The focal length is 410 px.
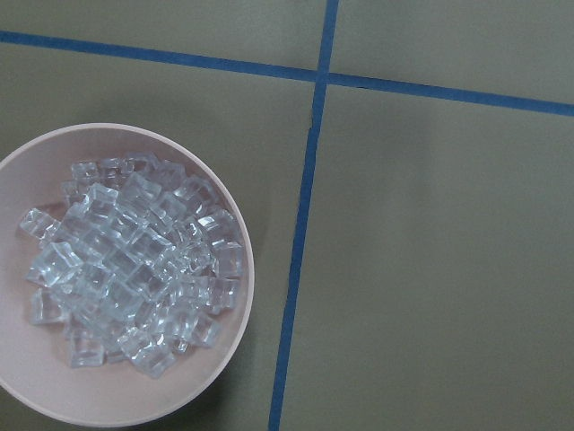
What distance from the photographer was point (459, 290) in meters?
0.367

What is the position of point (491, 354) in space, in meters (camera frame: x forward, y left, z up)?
(0.367, -0.181, -0.124)

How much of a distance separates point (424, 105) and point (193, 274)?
0.799ft

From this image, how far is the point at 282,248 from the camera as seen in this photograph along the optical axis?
36.8cm

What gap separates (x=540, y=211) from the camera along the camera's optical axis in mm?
365

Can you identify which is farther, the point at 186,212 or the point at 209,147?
the point at 209,147

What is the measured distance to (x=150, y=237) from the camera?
0.315 meters

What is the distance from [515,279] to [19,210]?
411 mm

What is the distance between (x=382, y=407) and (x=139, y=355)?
214 mm

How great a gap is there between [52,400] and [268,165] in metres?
0.240

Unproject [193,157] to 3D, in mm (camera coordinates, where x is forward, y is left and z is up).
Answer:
(275, 63, 38)

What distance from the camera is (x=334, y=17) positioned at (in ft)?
1.197

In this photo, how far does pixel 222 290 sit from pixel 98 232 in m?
0.104

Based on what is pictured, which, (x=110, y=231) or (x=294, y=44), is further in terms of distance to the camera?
(x=294, y=44)

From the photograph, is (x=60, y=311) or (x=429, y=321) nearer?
(x=60, y=311)

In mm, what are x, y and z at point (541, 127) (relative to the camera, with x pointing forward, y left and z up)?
(364, -223, 76)

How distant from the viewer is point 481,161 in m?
0.365

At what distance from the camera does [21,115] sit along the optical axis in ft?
1.214

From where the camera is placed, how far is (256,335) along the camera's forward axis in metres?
0.369

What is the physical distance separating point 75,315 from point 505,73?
0.412 metres

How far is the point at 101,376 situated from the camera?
32.1 centimetres
